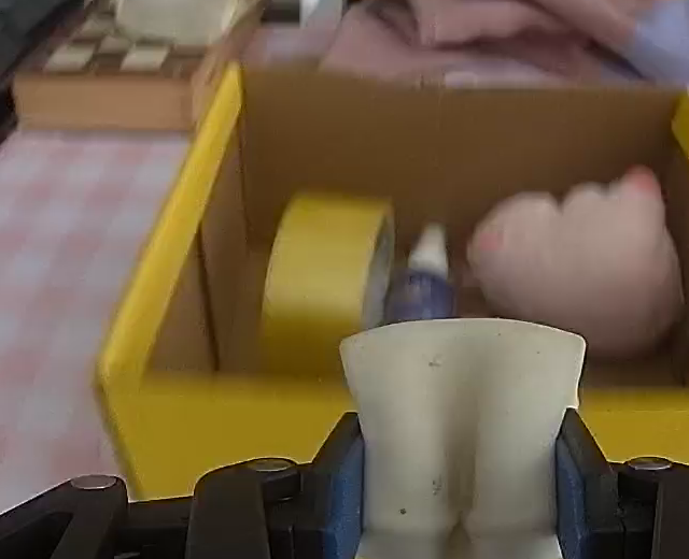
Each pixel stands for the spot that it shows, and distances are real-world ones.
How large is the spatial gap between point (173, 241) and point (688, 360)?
240 mm

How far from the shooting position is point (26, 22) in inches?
26.86

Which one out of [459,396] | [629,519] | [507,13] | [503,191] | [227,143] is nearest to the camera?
[629,519]

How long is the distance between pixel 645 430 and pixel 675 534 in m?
0.160

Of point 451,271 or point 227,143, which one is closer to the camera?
point 227,143

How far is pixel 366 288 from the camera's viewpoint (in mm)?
343

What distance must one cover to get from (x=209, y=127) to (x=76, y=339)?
0.143 metres

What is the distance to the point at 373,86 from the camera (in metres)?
0.395

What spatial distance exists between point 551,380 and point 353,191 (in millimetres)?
304

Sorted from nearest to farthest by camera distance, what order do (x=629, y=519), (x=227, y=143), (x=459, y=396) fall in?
(x=629, y=519), (x=459, y=396), (x=227, y=143)

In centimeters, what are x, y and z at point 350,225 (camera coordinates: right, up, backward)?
(0.2, 2.4, -35.1)

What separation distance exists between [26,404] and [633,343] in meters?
0.300

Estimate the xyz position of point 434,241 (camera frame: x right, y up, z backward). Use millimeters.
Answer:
(48, 20, -430)

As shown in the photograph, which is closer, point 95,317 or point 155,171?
point 95,317

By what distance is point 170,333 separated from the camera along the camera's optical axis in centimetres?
29.4

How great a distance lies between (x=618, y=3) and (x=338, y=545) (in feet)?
2.006

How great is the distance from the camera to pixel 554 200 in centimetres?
41.8

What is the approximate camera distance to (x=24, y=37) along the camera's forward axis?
686 millimetres

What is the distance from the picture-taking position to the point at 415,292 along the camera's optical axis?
38.4cm

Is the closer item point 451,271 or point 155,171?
point 451,271

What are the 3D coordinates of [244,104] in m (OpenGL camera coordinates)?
(-0.052, 0.089, -0.406)

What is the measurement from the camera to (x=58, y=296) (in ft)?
1.435

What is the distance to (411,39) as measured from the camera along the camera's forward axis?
2.028 ft
